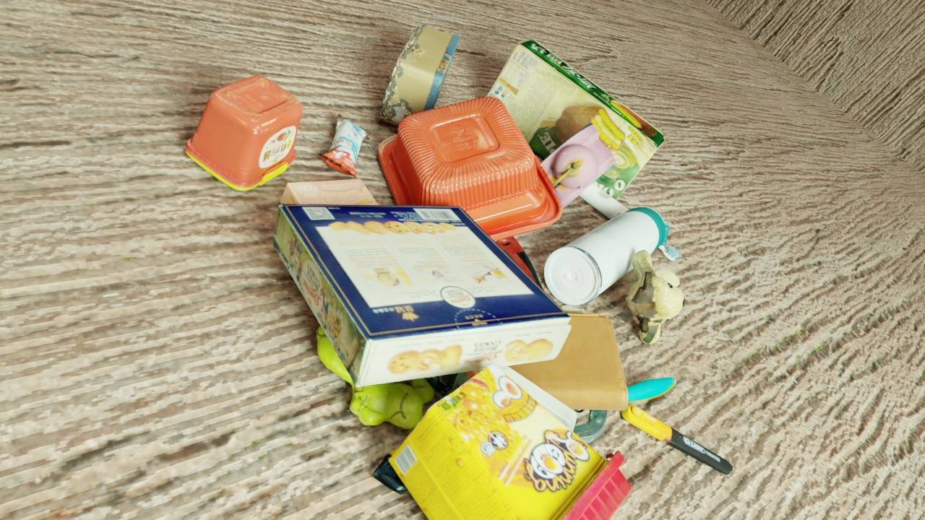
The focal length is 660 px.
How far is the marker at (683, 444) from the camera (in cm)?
63.8
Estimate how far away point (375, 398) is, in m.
0.506
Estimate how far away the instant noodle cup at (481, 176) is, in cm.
70.3
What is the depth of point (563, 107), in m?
0.904
